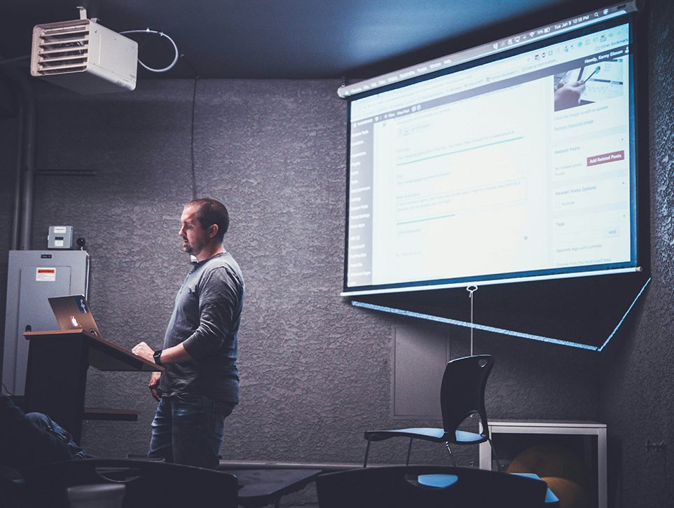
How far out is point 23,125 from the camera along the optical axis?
185 inches

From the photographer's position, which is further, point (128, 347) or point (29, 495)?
point (128, 347)

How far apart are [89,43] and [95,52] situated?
6cm

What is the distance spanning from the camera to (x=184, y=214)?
299cm

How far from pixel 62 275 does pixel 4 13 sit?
1.53 meters

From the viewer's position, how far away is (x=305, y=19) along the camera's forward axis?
389 cm

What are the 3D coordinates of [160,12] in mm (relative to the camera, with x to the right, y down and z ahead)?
(-932, -1275, 3863)

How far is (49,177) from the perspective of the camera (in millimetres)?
4711

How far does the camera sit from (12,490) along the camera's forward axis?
118cm

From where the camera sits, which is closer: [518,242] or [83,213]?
[518,242]

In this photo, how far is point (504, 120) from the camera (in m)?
3.74

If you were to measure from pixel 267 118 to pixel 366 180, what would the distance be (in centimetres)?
81

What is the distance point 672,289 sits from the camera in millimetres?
2807

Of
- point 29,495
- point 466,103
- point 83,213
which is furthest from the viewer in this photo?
point 83,213

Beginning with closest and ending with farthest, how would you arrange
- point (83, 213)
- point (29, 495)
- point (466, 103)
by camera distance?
point (29, 495) → point (466, 103) → point (83, 213)

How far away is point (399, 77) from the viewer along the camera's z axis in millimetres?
4195

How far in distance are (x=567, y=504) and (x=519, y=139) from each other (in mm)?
1767

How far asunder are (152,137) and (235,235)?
84 cm

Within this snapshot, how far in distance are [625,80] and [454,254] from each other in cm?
118

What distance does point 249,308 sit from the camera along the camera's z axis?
14.8ft

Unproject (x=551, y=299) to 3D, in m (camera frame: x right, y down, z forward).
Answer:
(1.06, 0.23, 3.61)

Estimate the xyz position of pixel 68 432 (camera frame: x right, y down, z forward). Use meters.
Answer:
(-0.89, 0.59, 2.41)
